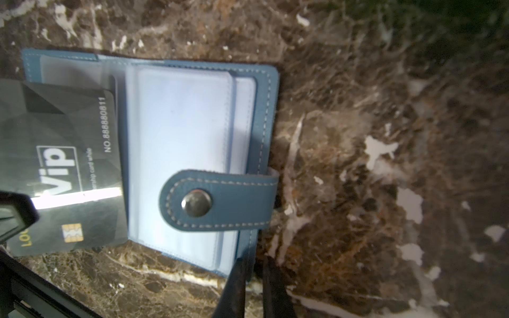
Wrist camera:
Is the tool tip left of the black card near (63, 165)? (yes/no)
no
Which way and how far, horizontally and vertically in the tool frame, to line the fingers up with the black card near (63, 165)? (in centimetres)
9.7 centimetres to the left; 4.6 centimetres up
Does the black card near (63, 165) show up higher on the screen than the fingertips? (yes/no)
yes
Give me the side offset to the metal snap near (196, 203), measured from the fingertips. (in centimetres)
1.8 centimetres to the left
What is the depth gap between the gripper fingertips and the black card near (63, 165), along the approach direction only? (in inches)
0.8 inches
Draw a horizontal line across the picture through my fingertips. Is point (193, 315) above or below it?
below
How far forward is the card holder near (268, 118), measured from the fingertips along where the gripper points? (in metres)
0.016 metres
